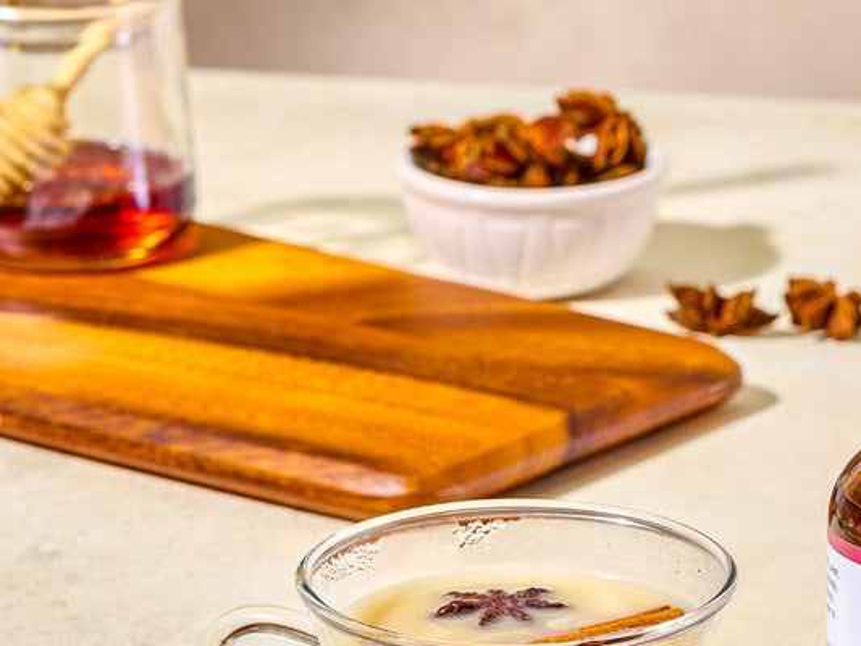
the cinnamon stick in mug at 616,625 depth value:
0.593 m
